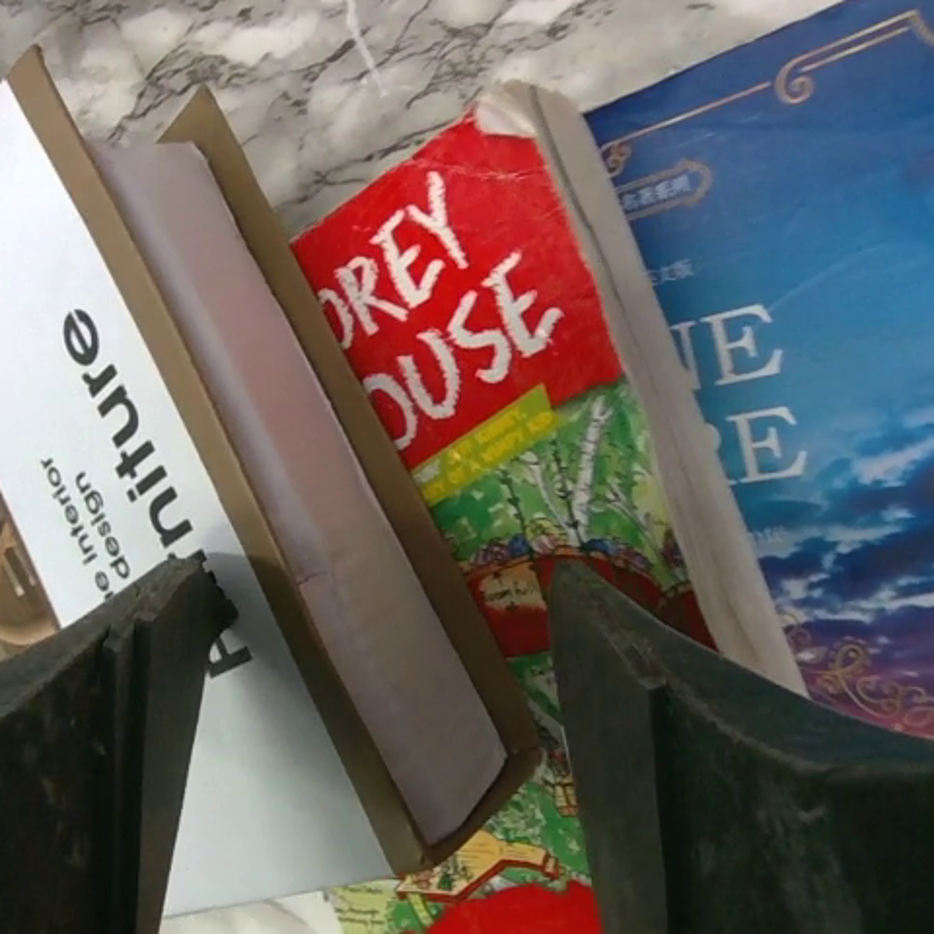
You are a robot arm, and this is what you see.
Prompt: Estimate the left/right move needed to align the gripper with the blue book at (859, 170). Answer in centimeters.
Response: It's 8 centimeters right.

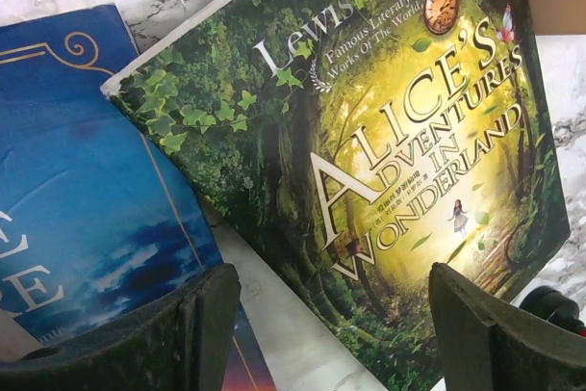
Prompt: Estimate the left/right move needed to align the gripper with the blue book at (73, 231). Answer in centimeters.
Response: It's 8 centimeters left.

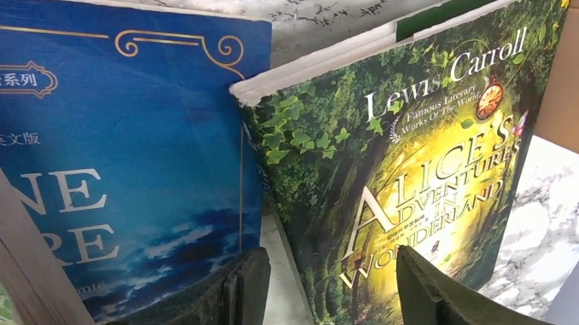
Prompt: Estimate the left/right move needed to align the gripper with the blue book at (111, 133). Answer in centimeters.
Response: It's 6 centimeters left.

